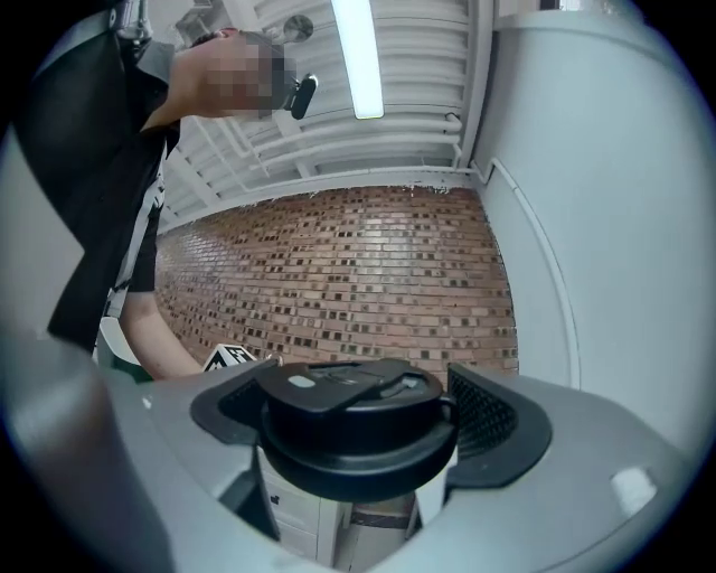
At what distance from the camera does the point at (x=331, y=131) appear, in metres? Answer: 1.094 metres from the camera.
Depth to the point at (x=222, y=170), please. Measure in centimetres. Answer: I'd say 161.2 centimetres.
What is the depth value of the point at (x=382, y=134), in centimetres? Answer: It's about 119.1 centimetres away.
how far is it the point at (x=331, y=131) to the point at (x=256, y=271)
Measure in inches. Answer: It's about 50.5 inches.
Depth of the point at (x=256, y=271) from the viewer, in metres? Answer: Approximately 1.205 metres.
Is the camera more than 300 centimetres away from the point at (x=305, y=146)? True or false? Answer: false
